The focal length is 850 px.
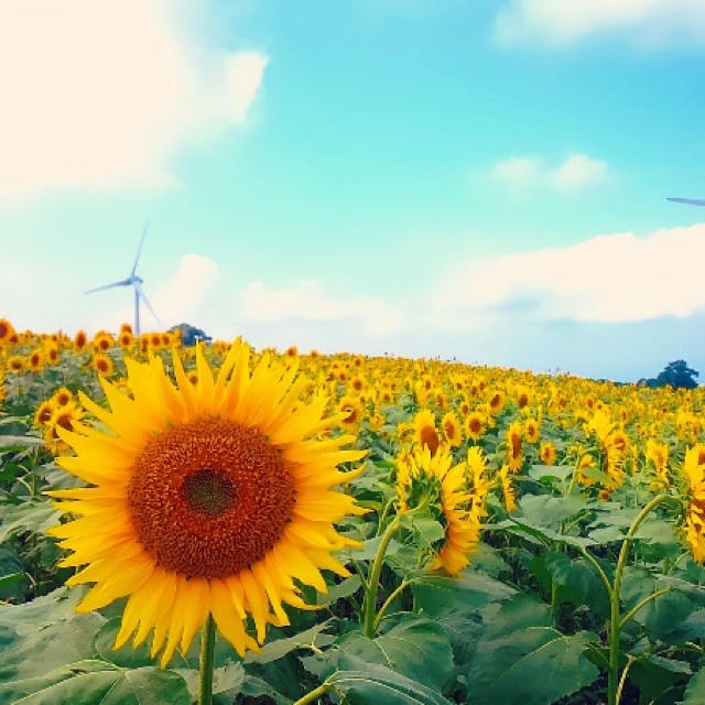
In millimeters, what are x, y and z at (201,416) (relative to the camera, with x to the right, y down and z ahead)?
(-378, 161, 2129)

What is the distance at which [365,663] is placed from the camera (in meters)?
2.07

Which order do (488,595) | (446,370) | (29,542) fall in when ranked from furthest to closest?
(446,370) → (29,542) → (488,595)

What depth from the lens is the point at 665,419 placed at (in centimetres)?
1391

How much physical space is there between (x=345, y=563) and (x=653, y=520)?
1497 mm

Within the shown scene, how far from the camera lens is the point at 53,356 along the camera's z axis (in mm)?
13188

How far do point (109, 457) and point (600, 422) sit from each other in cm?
490

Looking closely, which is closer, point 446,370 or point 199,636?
point 199,636

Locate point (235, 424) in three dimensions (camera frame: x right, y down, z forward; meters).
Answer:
(-0.29, 0.18, 2.12)

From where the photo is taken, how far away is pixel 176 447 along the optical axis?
6.85ft

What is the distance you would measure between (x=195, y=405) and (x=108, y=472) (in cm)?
27

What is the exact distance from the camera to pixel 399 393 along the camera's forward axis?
11.7m

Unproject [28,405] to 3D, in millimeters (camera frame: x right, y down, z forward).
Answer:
(-3709, 611, 9758)

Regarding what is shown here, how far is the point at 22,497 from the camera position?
20.0ft

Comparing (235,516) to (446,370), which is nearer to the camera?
(235,516)

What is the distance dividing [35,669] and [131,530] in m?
0.46

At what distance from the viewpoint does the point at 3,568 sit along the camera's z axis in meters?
4.50

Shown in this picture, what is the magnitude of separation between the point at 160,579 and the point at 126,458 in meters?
0.32

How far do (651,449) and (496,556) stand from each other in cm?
297

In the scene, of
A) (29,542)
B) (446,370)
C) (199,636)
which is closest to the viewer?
(199,636)

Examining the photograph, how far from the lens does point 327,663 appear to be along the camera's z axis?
225cm

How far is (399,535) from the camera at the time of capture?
14.4 ft

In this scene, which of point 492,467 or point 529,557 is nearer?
point 529,557
